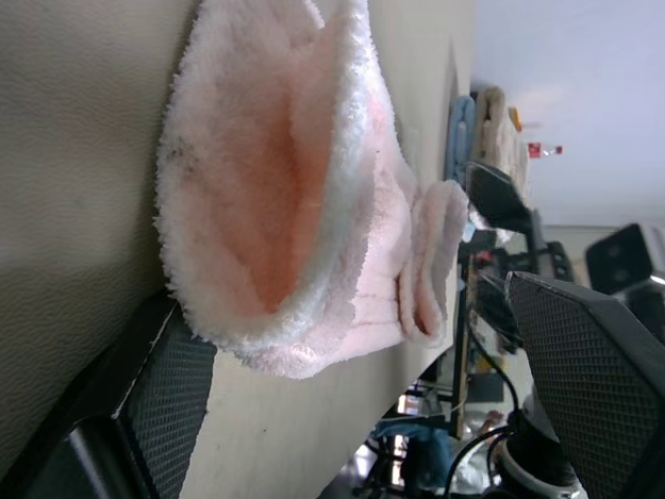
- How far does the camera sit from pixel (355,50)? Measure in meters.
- Somewhere near 0.071 meters.
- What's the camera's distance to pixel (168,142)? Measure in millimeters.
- Somewhere near 79 millimeters.
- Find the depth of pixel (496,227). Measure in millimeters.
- It's roughly 287 millimeters from the lens.
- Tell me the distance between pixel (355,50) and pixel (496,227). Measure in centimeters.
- Looks like 24.3 centimeters.
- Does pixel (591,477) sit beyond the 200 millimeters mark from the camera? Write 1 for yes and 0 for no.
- 0
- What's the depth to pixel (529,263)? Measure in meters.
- I'd say 0.265 meters.
